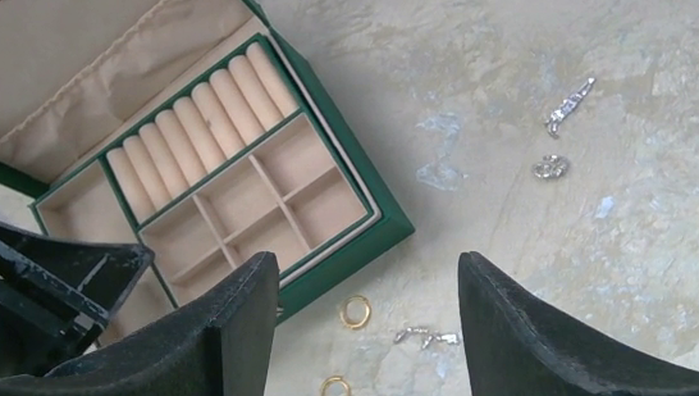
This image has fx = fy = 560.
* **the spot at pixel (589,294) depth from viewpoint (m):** 0.343
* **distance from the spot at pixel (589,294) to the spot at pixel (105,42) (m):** 0.362
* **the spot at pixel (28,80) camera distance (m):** 0.385
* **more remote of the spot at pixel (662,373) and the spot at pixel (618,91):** spot at pixel (618,91)
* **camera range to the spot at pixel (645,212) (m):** 0.340
